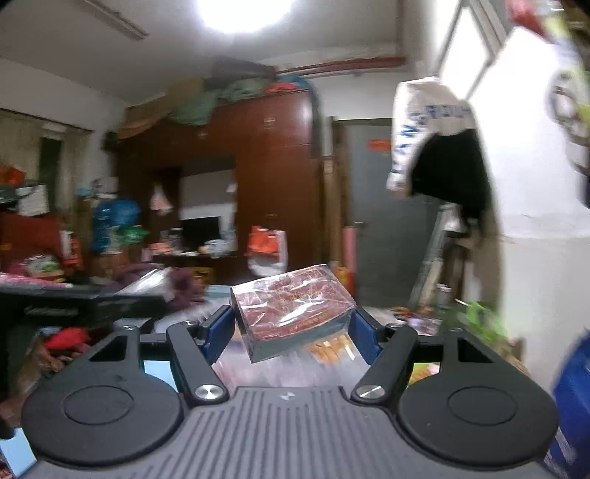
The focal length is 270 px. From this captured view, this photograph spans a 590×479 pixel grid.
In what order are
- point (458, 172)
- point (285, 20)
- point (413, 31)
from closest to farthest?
point (458, 172), point (413, 31), point (285, 20)

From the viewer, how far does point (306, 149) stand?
235.5cm

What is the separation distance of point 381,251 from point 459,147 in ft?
5.143

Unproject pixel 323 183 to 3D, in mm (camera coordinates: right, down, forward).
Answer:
(306, -613, 2638)

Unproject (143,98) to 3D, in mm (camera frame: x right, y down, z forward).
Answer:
(-2246, -2234, 3264)

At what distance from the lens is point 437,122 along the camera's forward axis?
1052mm

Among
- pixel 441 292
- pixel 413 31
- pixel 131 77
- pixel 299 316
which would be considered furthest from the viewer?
pixel 131 77

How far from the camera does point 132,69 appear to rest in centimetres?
257.2

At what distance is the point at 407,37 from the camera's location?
1879mm

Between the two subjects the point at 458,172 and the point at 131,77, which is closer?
the point at 458,172

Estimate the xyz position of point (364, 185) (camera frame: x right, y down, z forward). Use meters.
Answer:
(0.686, -0.581, 2.528)

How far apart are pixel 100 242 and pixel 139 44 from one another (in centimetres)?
240.5

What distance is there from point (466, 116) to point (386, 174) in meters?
1.409

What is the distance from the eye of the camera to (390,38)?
2242mm

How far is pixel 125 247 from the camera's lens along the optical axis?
265.2 centimetres

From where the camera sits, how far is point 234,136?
2.552m

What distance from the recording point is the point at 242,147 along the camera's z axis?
99.71 inches

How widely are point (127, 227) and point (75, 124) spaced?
184.3cm

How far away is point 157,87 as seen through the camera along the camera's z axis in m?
3.077

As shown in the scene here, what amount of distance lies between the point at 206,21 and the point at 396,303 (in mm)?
3491

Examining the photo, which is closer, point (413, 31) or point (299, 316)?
point (299, 316)

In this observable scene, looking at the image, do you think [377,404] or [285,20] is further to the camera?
[285,20]

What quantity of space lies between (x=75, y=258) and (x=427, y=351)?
3763 millimetres
